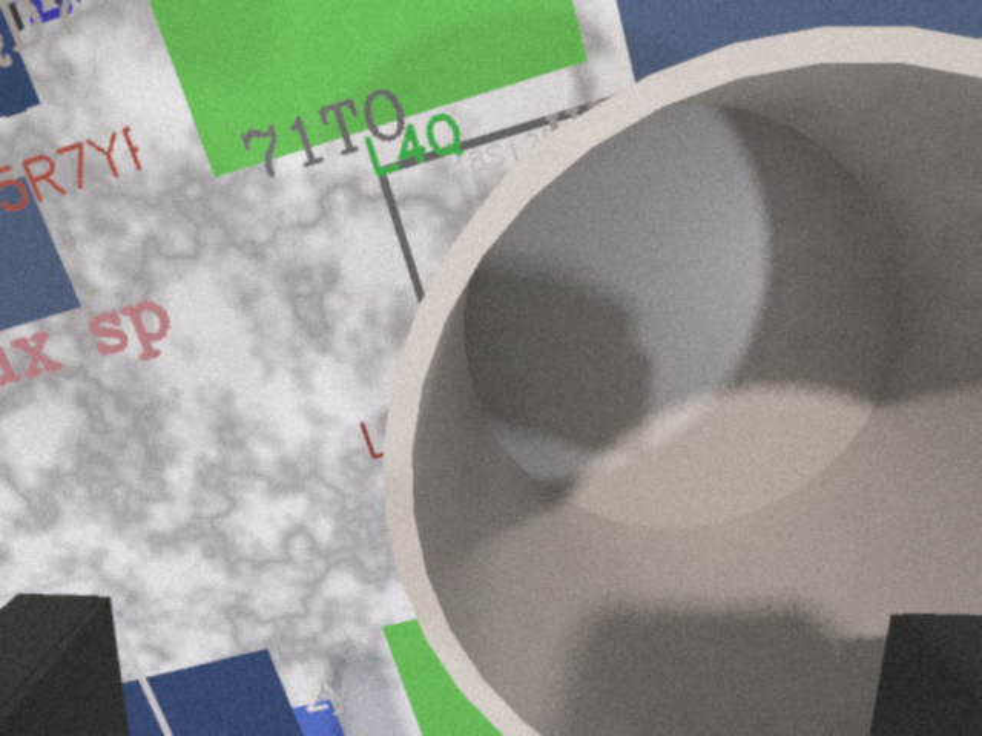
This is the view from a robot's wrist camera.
### Tell me the horizontal and vertical moves to align the end effector with the mug. Measure in cm.
Right by 4.0 cm, up by 1.0 cm

### Is the gripper's aim off the surface at (718,511) by no more than 2 cm?
No

### What two moves in the plane perpendicular to the gripper's axis would put the TCP in line with the surface at (82,68), in cm?
Left by 7.8 cm, up by 7.2 cm

### Robot self-check: advance 5 cm in gripper direction; still short of the mug?
Yes

